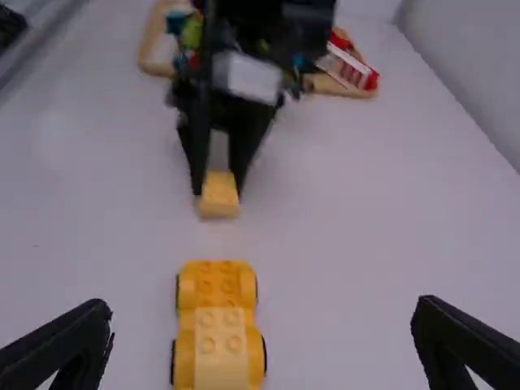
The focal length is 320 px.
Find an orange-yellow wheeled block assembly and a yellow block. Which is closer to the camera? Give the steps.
Orange-yellow wheeled block assembly: at (219, 353), depth ≈ 19.1 cm
Yellow block: at (219, 199), depth ≈ 28.5 cm
Comparison: 19.1 < 28.5
Closer to the camera: orange-yellow wheeled block assembly
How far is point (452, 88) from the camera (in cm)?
62.0
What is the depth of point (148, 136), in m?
0.362
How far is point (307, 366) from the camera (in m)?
0.232
